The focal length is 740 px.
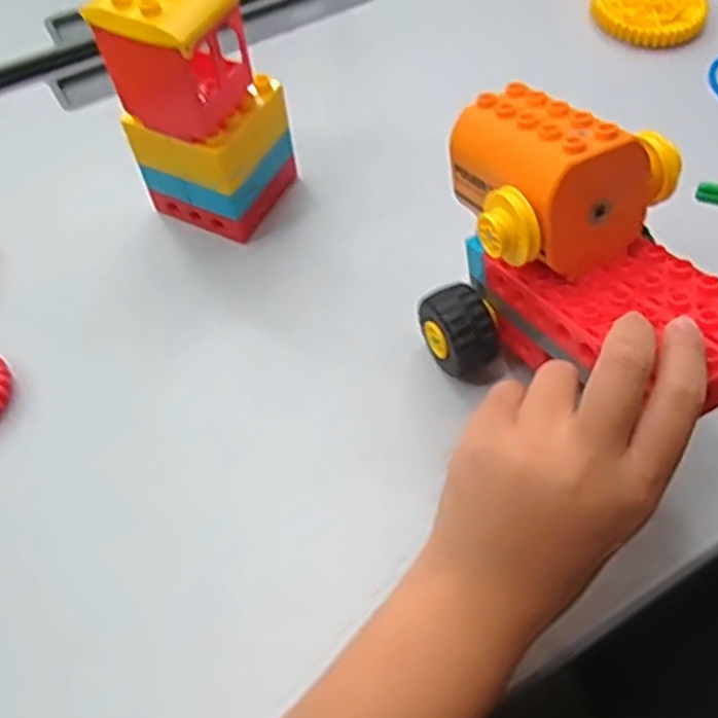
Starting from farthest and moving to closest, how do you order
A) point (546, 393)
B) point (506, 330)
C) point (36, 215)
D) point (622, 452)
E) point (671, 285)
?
point (36, 215)
point (506, 330)
point (671, 285)
point (546, 393)
point (622, 452)

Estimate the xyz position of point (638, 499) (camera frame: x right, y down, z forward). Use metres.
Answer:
(0.095, 0.048, 0.245)

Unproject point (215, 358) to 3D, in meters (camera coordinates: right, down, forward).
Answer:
(-0.078, 0.000, 0.408)

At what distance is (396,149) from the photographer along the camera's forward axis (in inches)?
18.54

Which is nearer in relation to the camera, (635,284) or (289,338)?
(635,284)

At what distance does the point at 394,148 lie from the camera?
1.547 feet

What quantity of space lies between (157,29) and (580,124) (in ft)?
0.62

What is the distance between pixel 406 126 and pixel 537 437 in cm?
29.5

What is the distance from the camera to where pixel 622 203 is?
12.29 inches

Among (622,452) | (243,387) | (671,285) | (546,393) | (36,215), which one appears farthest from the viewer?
(36,215)

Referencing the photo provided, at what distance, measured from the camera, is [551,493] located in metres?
0.24

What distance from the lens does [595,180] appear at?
299mm

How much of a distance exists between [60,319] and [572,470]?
29.8 centimetres

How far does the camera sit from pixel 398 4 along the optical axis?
0.56 meters

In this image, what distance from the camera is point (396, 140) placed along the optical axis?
0.48 m

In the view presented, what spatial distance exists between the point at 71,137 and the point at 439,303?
28.1 cm

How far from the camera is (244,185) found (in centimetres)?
41.5

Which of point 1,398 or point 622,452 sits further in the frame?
point 1,398

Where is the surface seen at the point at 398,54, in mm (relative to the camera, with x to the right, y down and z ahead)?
(29, -218, 533)

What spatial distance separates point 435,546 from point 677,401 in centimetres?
10.0

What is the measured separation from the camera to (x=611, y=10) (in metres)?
0.53

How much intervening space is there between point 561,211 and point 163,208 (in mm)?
250

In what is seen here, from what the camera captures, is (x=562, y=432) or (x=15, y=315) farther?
(x=15, y=315)
